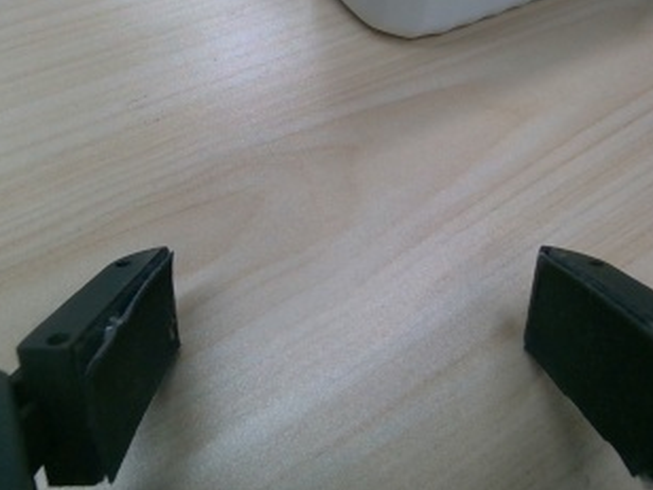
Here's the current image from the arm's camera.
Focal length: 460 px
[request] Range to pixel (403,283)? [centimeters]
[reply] Around 11.1 cm.
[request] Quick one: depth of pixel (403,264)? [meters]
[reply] Around 0.113 m.
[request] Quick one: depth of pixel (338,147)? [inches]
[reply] Around 5.1 in.
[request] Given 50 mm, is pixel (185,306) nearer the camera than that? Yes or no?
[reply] No.
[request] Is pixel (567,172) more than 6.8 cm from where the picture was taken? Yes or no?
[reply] Yes.
